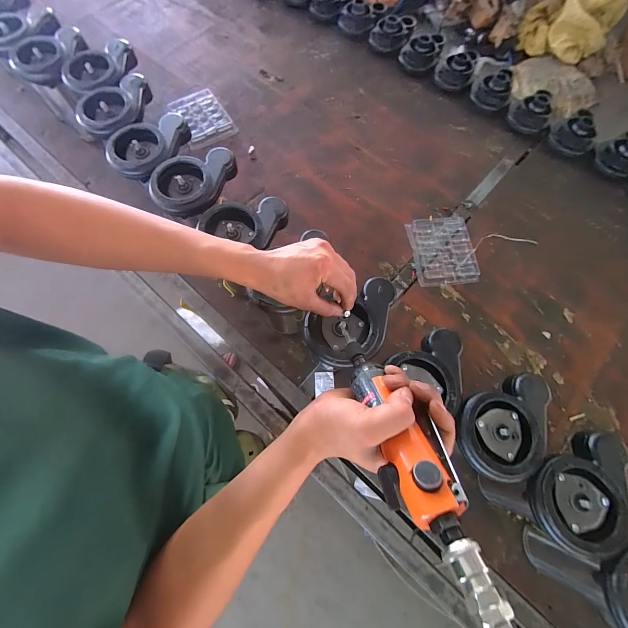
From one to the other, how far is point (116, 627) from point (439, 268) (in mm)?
732

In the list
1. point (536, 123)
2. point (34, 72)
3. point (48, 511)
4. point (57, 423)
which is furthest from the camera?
point (536, 123)

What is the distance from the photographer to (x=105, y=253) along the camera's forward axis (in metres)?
0.303

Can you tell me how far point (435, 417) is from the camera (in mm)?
240

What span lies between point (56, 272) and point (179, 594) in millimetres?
1463

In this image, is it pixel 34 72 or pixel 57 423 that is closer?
pixel 57 423

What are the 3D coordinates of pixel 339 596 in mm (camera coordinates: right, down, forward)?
(100, 1115, 1147)

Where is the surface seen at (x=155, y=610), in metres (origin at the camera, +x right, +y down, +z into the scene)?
(-0.131, 0.245, 0.241)

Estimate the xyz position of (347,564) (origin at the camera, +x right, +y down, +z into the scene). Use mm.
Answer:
(135, 1017, 1184)

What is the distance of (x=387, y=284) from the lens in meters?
0.477

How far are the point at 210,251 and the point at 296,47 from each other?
1042 millimetres

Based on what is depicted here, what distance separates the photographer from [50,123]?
0.819m

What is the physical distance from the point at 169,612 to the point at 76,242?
0.340 m

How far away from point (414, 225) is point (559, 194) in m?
0.420

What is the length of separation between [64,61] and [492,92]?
43.28 inches

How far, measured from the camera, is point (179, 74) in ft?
2.933

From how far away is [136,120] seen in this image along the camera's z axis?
590mm

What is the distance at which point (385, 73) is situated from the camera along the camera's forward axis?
3.036ft

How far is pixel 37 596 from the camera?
0.543ft

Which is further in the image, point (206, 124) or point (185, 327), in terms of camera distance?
point (206, 124)

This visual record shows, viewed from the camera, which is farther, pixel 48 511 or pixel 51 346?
pixel 51 346

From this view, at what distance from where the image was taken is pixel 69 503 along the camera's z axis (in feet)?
0.693

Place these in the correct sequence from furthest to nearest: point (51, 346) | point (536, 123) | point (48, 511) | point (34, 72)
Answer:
point (536, 123), point (34, 72), point (51, 346), point (48, 511)
